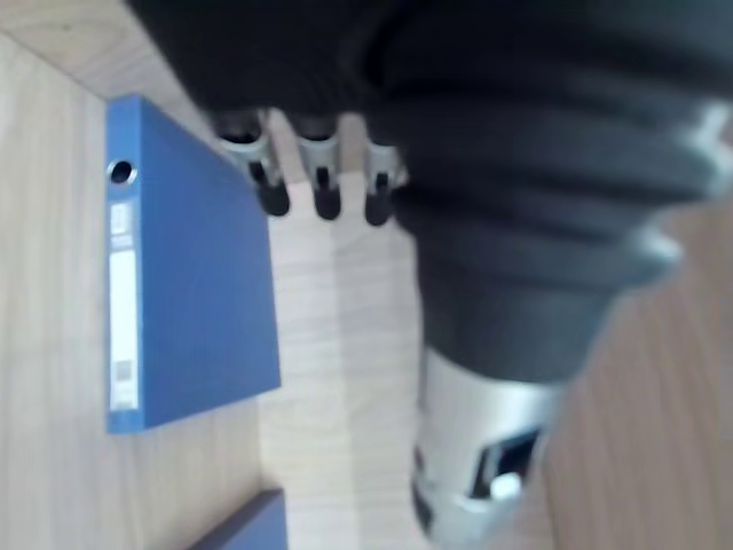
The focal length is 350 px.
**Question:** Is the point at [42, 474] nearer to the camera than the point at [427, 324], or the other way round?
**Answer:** the point at [427, 324]

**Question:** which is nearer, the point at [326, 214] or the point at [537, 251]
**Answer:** the point at [537, 251]

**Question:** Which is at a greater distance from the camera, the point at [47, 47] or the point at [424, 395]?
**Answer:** the point at [47, 47]

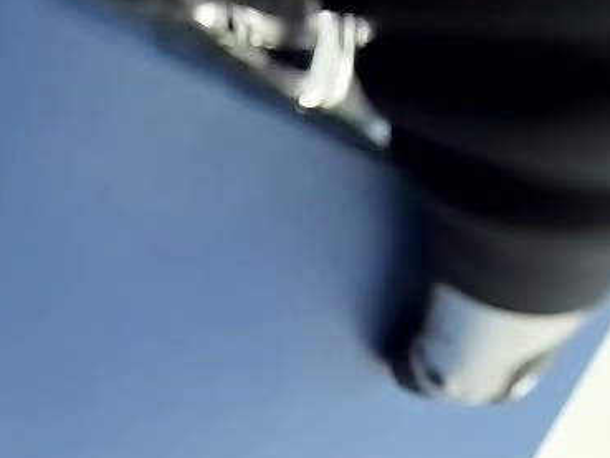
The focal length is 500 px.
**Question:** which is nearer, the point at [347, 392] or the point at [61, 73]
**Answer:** the point at [61, 73]

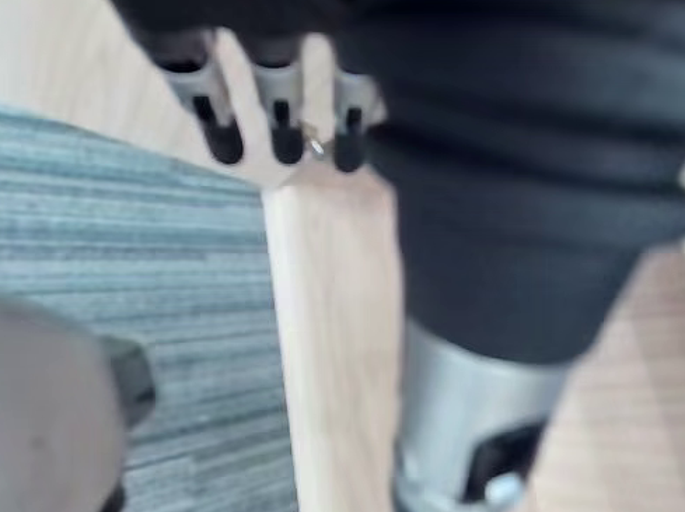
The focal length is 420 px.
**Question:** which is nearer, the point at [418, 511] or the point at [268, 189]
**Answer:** the point at [418, 511]

